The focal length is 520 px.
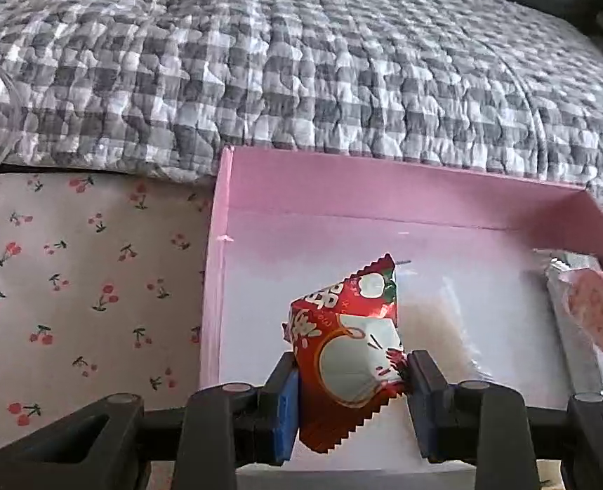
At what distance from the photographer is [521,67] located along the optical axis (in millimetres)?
436

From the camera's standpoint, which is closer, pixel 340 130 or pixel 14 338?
pixel 14 338

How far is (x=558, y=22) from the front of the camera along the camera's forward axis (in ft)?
2.266

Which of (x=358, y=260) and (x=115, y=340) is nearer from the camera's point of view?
(x=115, y=340)

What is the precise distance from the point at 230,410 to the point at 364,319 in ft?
0.161

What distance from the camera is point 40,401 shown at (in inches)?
8.43

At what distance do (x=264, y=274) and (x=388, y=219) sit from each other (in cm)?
9.5

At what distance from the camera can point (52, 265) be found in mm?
275

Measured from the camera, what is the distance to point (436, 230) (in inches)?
13.10

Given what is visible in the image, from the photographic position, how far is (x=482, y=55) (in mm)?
413

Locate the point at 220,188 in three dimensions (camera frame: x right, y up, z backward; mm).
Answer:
(-42, 29, -268)

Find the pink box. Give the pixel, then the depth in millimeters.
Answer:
(400, 186), 320 millimeters

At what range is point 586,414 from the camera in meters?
0.081

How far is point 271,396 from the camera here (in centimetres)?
10.5

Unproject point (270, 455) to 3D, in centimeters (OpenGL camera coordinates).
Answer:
(-0.7, -4.1, -9.7)

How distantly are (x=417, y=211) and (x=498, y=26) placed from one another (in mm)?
398

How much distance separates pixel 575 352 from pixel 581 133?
0.679 ft
